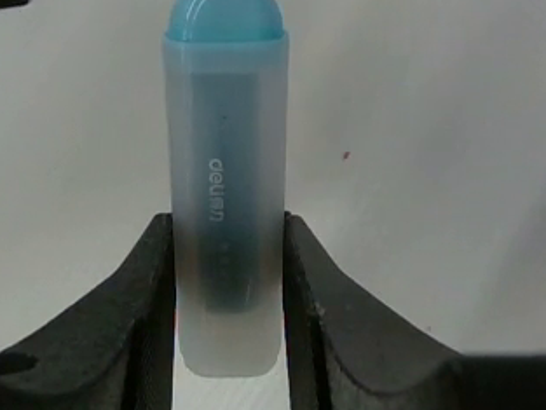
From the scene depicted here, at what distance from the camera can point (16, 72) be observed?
382mm

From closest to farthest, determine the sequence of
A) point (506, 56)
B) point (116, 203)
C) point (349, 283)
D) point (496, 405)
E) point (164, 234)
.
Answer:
point (496, 405) < point (349, 283) < point (164, 234) < point (506, 56) < point (116, 203)

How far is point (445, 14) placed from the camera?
0.306 meters

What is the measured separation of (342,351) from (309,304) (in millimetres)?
18

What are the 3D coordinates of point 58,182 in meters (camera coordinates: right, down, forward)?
(-0.115, -0.012, 0.362)

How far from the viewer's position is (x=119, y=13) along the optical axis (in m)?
0.363

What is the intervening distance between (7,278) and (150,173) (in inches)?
3.93

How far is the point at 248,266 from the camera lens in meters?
0.143

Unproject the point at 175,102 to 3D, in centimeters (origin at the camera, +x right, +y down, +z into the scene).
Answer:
(-1.9, -2.0, 12.9)

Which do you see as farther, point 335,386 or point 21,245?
point 21,245

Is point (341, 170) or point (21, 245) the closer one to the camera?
point (341, 170)

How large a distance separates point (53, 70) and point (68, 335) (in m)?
0.317

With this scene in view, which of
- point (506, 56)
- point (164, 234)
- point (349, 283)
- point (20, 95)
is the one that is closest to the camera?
point (349, 283)

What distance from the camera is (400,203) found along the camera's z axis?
0.302 metres

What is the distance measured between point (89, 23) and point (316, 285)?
1.002ft

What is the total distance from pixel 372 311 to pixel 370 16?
244 millimetres

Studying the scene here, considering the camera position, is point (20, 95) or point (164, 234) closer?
point (164, 234)

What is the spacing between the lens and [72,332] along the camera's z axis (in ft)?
0.288

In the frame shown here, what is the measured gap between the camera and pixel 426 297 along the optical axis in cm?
29.4

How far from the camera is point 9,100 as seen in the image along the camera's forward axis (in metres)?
0.380

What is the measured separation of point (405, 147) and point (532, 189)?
0.055m

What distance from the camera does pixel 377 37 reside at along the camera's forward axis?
0.315 m

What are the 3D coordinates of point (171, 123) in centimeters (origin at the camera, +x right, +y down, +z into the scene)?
(-2.0, -1.6, 13.0)
